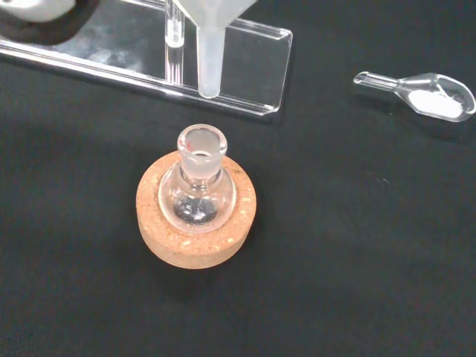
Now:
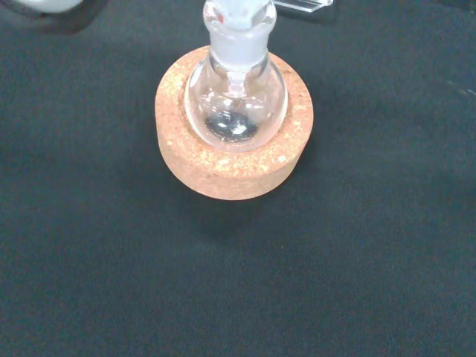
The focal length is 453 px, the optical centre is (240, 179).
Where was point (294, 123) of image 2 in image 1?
[240, 212]
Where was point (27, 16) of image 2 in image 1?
[39, 119]
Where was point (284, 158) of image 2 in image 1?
[232, 240]
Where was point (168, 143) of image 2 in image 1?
[145, 228]
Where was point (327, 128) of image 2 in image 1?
[271, 210]
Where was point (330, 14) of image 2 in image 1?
[278, 117]
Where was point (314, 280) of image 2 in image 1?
[255, 333]
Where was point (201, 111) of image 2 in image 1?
[171, 203]
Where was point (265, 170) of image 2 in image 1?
[217, 249]
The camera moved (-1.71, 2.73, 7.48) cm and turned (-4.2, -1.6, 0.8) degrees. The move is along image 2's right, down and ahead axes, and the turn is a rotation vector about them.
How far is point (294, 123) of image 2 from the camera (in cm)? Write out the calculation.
In image 1: (240, 212)
Lens distortion: small
Corrected for the turn = (240, 212) rotated by (4.2, 1.6, -0.8) degrees = (253, 179)
Parallax in y = 179 − 123 = 56 px
Pixels from centre = 179 − 179 = 0 px
Depth = (focal length × move down − pixels from centre × move ahead) ÷ parallax = (453 × 2.73 − 0 × 7.48) ÷ 56 = (1236.69 − 0) ÷ 56 = 1236.69 ÷ 56 = 22.1 cm
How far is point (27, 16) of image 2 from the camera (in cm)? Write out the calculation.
In image 1: (39, 119)
Lens distortion: small
Corrected for the turn = (39, 119) rotated by (4.2, 1.6, -0.8) degrees = (51, 88)
Parallax in y = 88 − 16 = 72 px
Pixels from centre = 88 − 179 = -91 px
Depth = (focal length × move down − pixels from centre × move ahead) ÷ parallax = (453 × 2.73 − (-91) × 7.48) ÷ 72 = (1236.69 − (-680.68)) ÷ 72 = 1917.37 ÷ 72 = 26.6 cm
